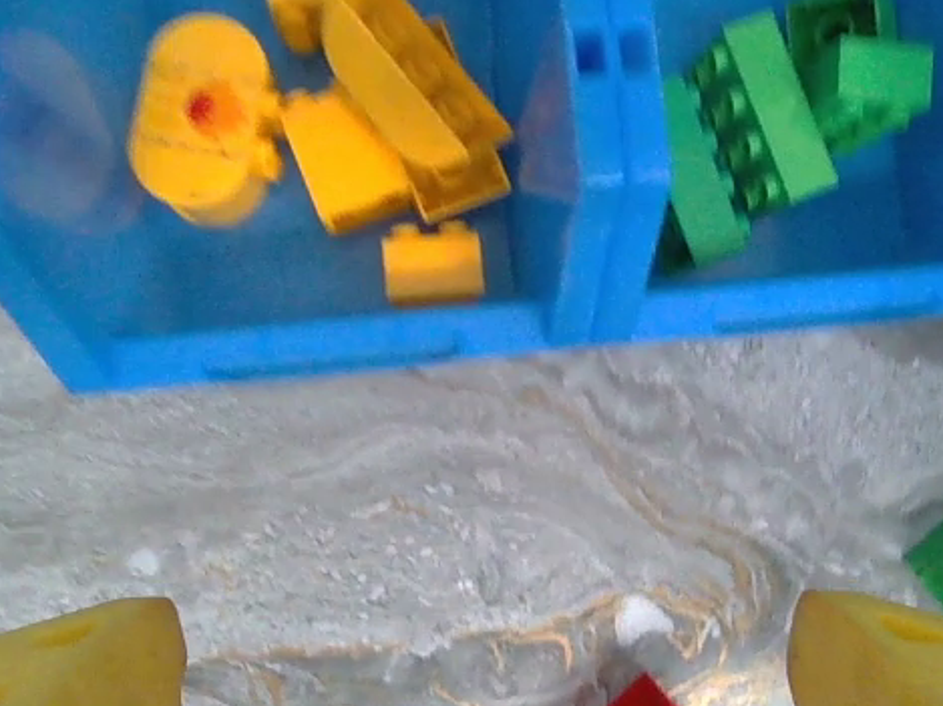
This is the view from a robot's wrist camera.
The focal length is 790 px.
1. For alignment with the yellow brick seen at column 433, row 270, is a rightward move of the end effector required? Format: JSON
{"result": false}
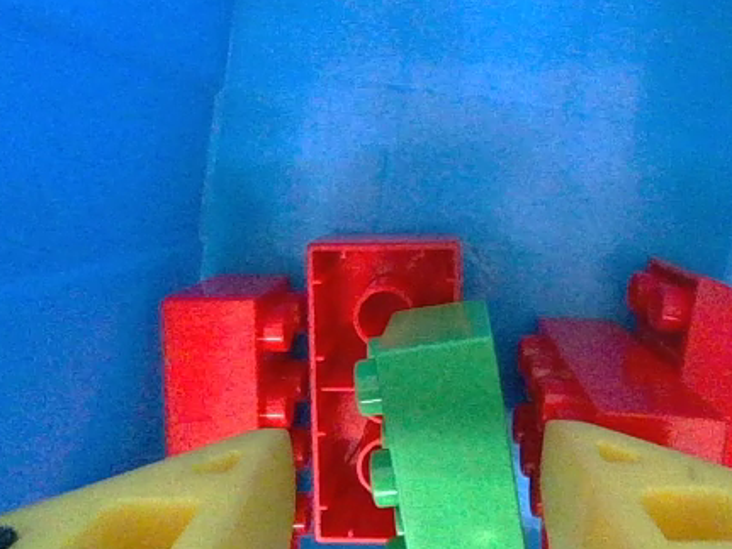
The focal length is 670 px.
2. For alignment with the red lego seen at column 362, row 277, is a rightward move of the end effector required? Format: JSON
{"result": false}
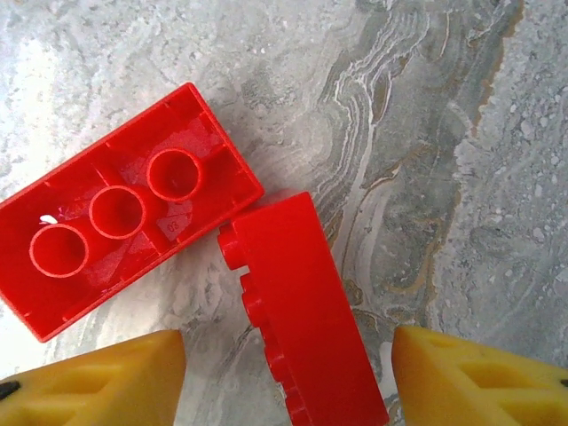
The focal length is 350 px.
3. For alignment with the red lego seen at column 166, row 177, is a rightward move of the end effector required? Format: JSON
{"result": false}
